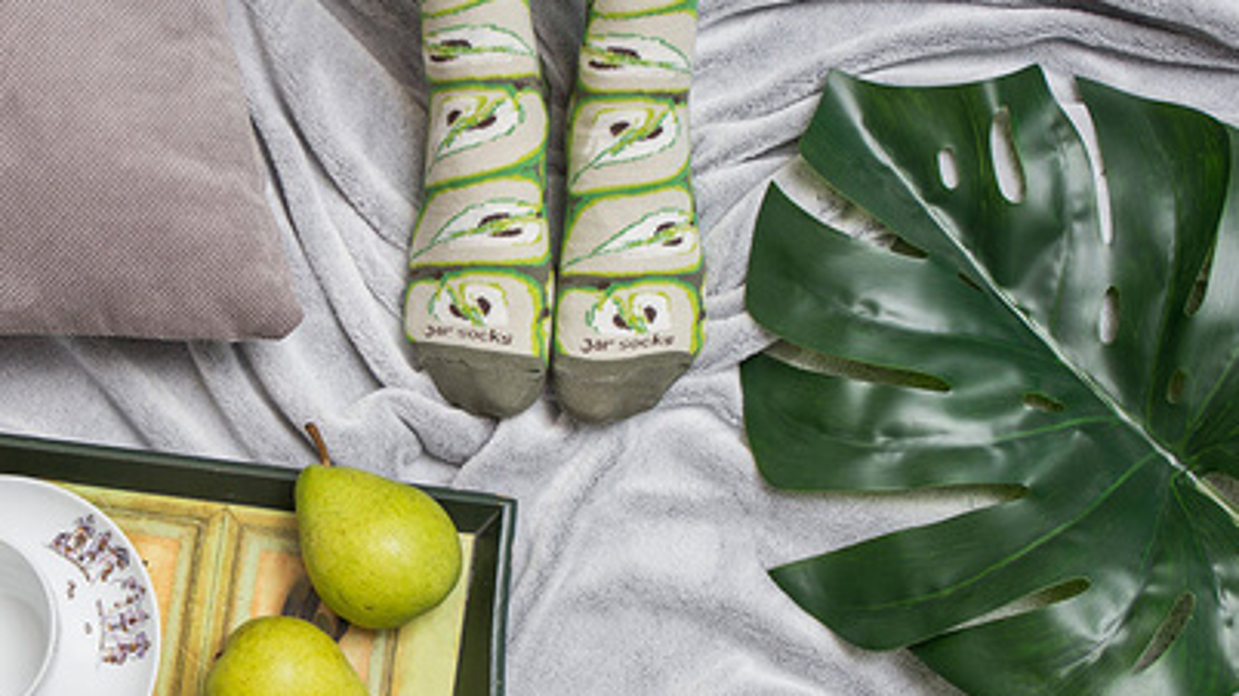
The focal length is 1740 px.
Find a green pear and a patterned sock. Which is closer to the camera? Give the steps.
Green pear: pixel (374, 543), depth ≈ 71.4 cm
Patterned sock: pixel (636, 72), depth ≈ 83.3 cm
Comparison: 71.4 < 83.3
Closer: green pear
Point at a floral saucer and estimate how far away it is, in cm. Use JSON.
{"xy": [69, 685], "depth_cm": 73.7}
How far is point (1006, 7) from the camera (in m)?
0.885
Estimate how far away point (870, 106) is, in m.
0.844
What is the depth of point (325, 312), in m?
0.858
